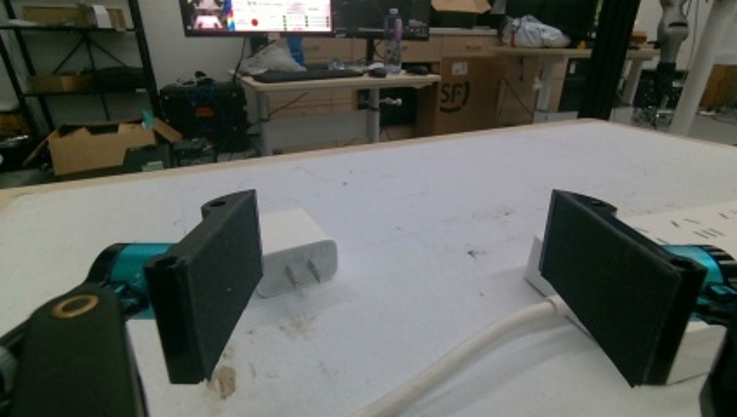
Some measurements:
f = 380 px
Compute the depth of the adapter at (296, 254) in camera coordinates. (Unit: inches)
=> approximately 8.1 inches
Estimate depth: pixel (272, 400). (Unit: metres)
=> approximately 0.152 metres
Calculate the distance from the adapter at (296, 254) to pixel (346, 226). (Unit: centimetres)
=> approximately 8.7 centimetres
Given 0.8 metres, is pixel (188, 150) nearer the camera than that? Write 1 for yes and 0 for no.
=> 0
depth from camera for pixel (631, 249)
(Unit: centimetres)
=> approximately 7.4 centimetres
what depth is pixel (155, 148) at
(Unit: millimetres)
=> approximately 1584 millimetres
